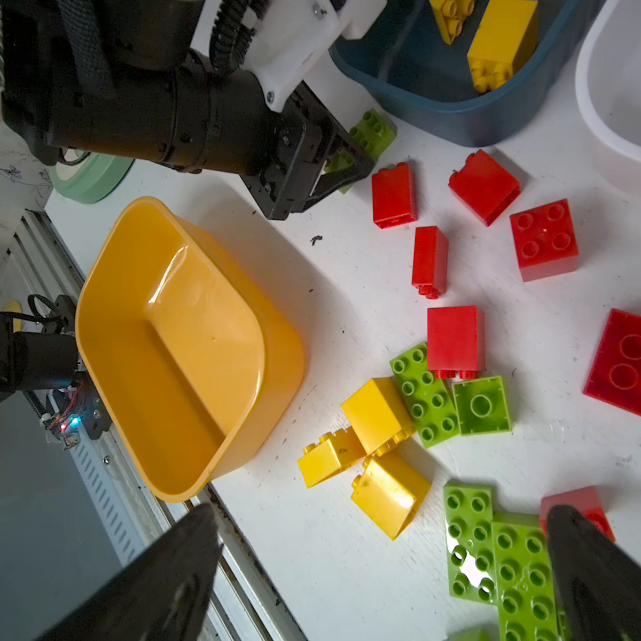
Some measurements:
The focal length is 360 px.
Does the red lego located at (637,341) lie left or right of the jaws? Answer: Right, as far as I can tell.
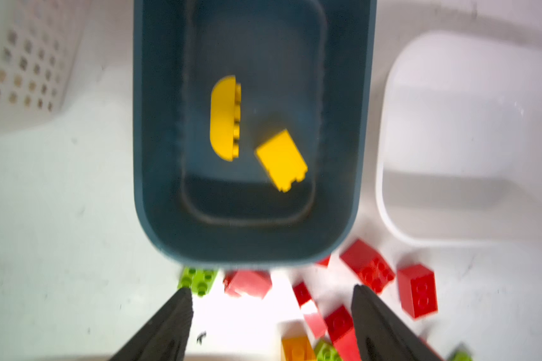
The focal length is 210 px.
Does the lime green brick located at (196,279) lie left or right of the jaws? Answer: Left, as far as I can tell.
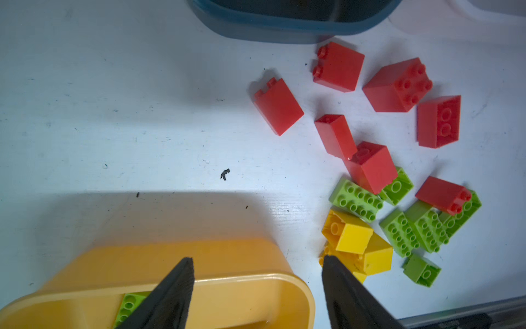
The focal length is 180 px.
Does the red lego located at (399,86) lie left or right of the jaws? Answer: Right, as far as I can tell.
